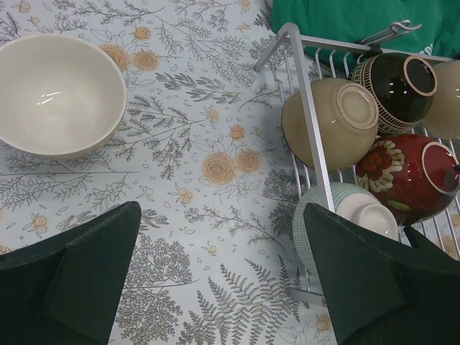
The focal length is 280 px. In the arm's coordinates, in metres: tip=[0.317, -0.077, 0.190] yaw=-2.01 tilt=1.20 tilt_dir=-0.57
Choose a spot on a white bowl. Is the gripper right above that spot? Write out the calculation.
White bowl: pixel (62, 89)
Going straight down, the gripper lands at: (173, 235)
Offset right in the picture ≈ -0.131 m
Offset up in the picture ≈ 0.151 m
Picture right, in the arm's axes = (cos(yaw), sin(yaw)) = (cos(-2.01), sin(-2.01)) = (-0.425, -0.905)
Picture up, in the arm's axes = (-sin(yaw), cos(yaw)) = (0.905, -0.425)
Move = offset right · picture right + offset up · picture up = -0.131 · (-0.425, -0.905) + 0.151 · (0.905, -0.425) = (0.192, 0.054) m
Goal = tip + move = (0.317, -0.077) + (0.192, 0.054) = (0.509, -0.023) m
Length of the move = √(0.192² + 0.054²) = 0.199 m
Lined up (within 0.02 m)? 0.199 ≥ 0.02, so no
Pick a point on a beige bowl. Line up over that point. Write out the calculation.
Beige bowl: pixel (347, 111)
Going straight down, the gripper lands at: (173, 235)
Offset right in the picture ≈ 0.150 m
Offset up in the picture ≈ 0.119 m
Picture right, in the arm's axes = (cos(yaw), sin(yaw)) = (cos(-2.01), sin(-2.01)) = (-0.425, -0.905)
Picture up, in the arm's axes = (-sin(yaw), cos(yaw)) = (0.905, -0.425)
Move = offset right · picture right + offset up · picture up = 0.150 · (-0.425, -0.905) + 0.119 · (0.905, -0.425) = (0.044, -0.186) m
Goal = tip + move = (0.317, -0.077) + (0.044, -0.186) = (0.361, -0.263) m
Length of the move = √(0.044² + (-0.186)²) = 0.191 m
Already lined up (within 0.02 m)? 0.191 ≥ 0.02, so no
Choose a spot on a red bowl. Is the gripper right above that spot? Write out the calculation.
Red bowl: pixel (406, 169)
Going straight down, the gripper lands at: (173, 235)
Offset right in the picture ≈ 0.225 m
Offset up in the picture ≈ 0.068 m
Picture right, in the arm's axes = (cos(yaw), sin(yaw)) = (cos(-2.01), sin(-2.01)) = (-0.425, -0.905)
Picture up, in the arm's axes = (-sin(yaw), cos(yaw)) = (0.905, -0.425)
Move = offset right · picture right + offset up · picture up = 0.225 · (-0.425, -0.905) + 0.068 · (0.905, -0.425) = (-0.034, -0.233) m
Goal = tip + move = (0.317, -0.077) + (-0.034, -0.233) = (0.283, -0.310) m
Length of the move = √((-0.034)² + (-0.233)²) = 0.235 m
Lined up (within 0.02 m)? 0.235 ≥ 0.02, so no
